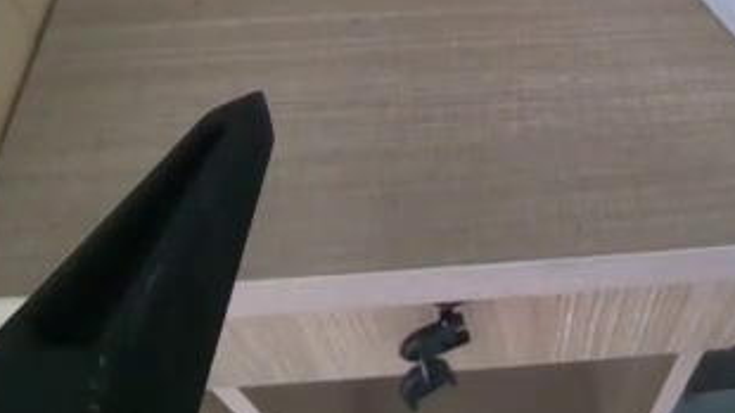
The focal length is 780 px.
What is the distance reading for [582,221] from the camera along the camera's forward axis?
0.889 feet

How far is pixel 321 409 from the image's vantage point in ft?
2.194

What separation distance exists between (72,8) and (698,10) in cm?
27.4

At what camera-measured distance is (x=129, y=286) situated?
0.316ft

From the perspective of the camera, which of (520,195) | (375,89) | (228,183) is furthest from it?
(375,89)

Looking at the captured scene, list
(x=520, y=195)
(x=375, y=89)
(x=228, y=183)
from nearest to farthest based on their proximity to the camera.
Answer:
(x=228, y=183) → (x=520, y=195) → (x=375, y=89)

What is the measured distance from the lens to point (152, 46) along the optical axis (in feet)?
1.122

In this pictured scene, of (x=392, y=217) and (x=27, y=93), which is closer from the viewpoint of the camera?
(x=392, y=217)

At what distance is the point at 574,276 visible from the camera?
274 millimetres

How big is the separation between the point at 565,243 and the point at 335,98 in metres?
0.110

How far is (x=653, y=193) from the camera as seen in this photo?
0.272m

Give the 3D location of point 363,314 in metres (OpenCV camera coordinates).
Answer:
(0.000, 0.045, 0.330)

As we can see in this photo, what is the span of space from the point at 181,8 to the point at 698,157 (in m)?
0.229

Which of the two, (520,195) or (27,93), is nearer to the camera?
(520,195)

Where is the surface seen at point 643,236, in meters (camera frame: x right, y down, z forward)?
(0.098, 0.011, 0.264)

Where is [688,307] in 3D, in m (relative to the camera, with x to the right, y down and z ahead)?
(0.140, 0.045, 0.325)

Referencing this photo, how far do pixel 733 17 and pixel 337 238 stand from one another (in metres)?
0.183

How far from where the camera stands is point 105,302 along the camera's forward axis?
0.095 meters

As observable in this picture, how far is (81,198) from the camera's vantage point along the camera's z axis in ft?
1.006

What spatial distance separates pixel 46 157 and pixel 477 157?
6.47 inches

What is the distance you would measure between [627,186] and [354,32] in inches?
5.25

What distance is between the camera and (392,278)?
27.7 cm
